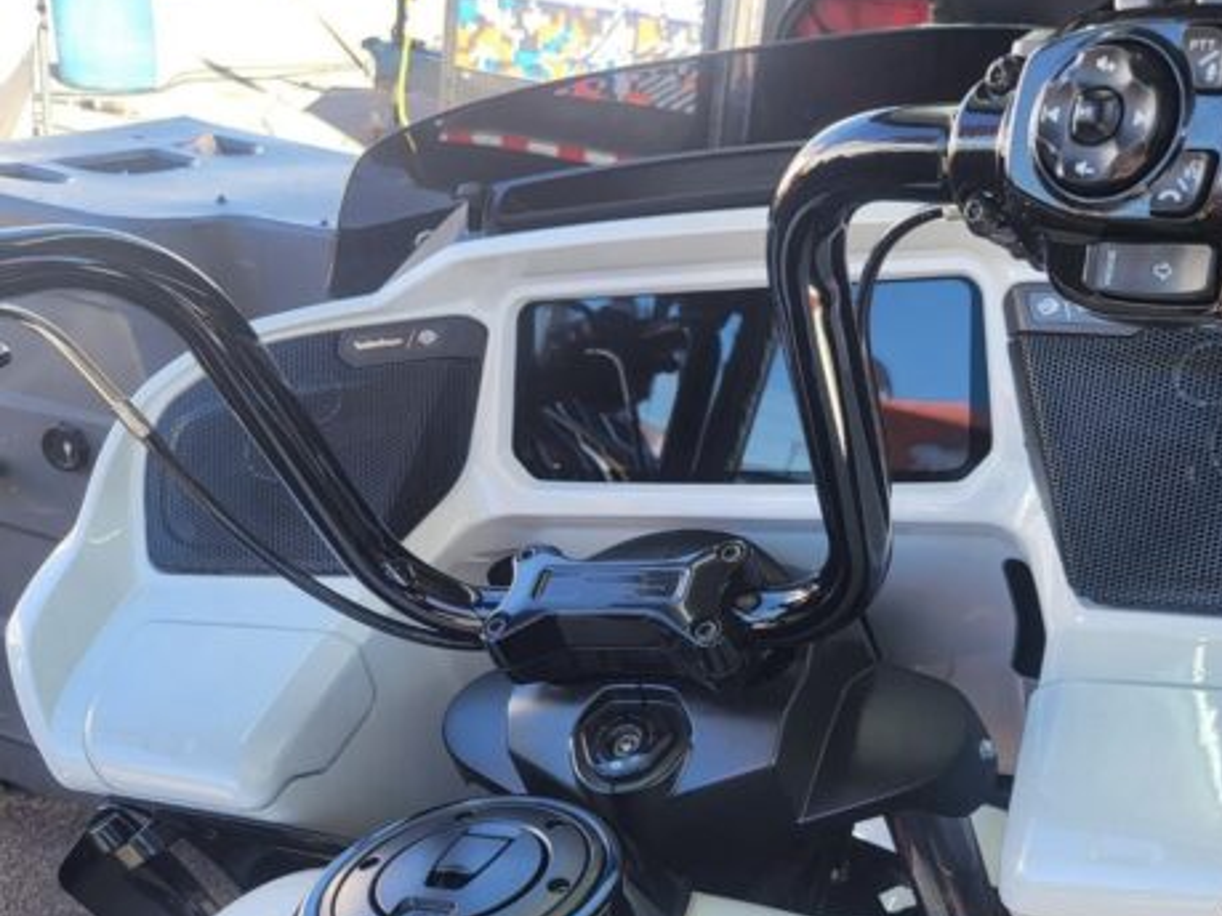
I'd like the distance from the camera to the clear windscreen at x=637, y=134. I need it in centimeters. approximately 143.8 centimeters
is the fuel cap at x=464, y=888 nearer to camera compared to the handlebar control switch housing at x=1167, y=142 no
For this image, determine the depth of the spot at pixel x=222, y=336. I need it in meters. approximately 0.974 meters
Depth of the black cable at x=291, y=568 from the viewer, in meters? approximately 1.063 meters
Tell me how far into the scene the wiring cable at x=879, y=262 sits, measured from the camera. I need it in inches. approximately 37.9 inches
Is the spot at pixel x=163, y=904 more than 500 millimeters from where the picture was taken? yes
